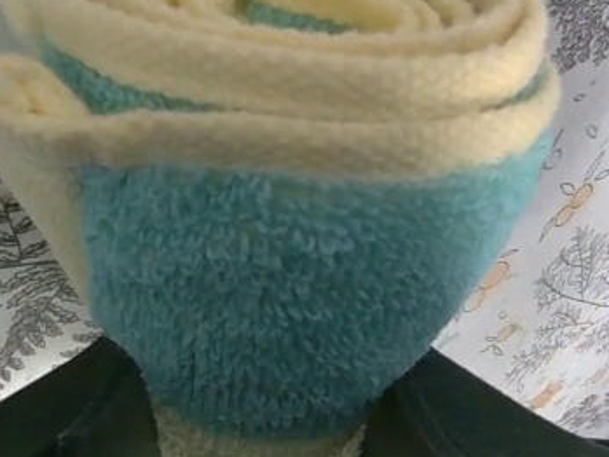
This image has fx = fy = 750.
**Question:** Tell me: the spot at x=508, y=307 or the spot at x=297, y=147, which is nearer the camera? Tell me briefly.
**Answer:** The spot at x=297, y=147, it seems.

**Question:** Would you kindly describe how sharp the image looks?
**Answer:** The image is somewhat soft and grainy, though the main shapes and textures are still clear.

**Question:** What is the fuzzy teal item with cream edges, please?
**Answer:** A rolled-up towel

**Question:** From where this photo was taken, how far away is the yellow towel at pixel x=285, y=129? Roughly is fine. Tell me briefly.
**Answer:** About 8 centimeters.

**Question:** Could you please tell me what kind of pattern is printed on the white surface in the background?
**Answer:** Leafy branches and plants

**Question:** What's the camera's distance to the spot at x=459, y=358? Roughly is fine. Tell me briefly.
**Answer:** 26 centimeters from the camera.

